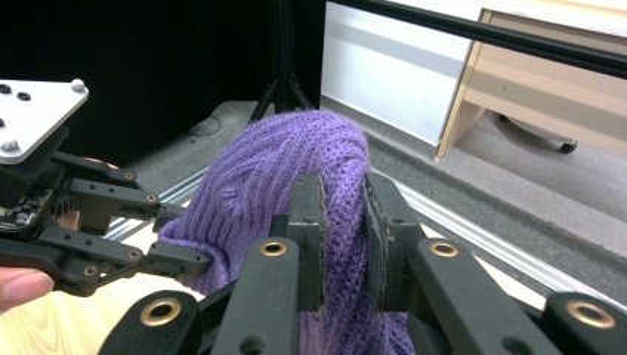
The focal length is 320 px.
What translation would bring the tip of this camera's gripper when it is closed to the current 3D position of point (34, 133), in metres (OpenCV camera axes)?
(-0.126, -0.025, 0.022)

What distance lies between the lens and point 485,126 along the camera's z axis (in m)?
1.703

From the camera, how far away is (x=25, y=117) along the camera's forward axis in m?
0.136

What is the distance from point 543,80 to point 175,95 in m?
1.422

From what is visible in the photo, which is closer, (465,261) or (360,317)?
(465,261)

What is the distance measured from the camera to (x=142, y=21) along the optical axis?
1.142 metres

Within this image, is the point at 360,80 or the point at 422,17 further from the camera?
the point at 360,80

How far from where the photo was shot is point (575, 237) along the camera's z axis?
1192 mm

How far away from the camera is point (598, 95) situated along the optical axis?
101.2 centimetres

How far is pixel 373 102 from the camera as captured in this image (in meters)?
1.611

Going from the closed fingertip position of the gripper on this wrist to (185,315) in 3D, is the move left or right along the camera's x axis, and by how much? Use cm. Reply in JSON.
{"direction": "left", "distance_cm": 3.1}

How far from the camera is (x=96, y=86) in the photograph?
112.8cm

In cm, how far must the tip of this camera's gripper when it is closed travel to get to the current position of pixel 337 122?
4.5

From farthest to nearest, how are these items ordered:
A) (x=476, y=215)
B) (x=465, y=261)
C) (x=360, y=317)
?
(x=476, y=215), (x=360, y=317), (x=465, y=261)

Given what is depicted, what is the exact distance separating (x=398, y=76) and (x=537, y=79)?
526mm

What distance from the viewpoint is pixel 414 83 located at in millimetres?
1399

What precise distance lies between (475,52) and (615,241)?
86.8 cm

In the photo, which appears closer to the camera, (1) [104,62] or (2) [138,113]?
(1) [104,62]

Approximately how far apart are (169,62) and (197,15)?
0.221m

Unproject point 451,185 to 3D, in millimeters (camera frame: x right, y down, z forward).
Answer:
(603, 37, 1393)

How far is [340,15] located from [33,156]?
1.525m

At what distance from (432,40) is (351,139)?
130.5cm

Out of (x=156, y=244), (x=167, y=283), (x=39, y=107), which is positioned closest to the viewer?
(x=39, y=107)

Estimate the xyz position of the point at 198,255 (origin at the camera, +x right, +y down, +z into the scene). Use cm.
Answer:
(-7.0, 4.8, 19.7)

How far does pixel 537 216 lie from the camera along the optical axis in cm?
126.1

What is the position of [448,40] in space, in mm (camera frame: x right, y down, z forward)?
(512, -515, 1204)

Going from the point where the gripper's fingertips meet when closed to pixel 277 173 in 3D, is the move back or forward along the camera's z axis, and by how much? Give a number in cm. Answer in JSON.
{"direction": "forward", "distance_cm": 3.0}
